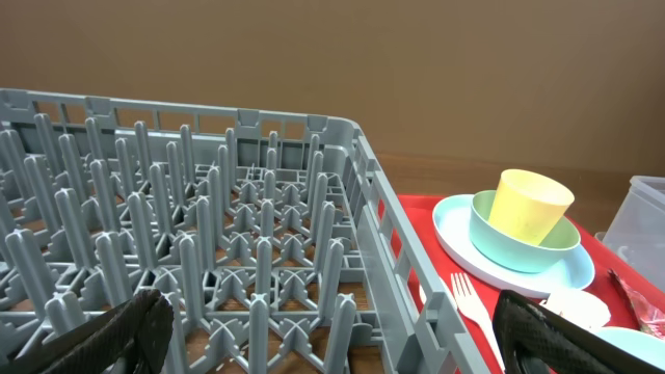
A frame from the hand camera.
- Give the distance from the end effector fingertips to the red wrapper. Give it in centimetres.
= 42.0
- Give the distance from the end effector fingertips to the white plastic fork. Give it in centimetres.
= 27.8
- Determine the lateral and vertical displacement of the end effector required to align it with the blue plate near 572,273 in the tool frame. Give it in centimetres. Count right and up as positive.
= (26.9, -17.9)
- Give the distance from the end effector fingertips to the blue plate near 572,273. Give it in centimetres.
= 39.3
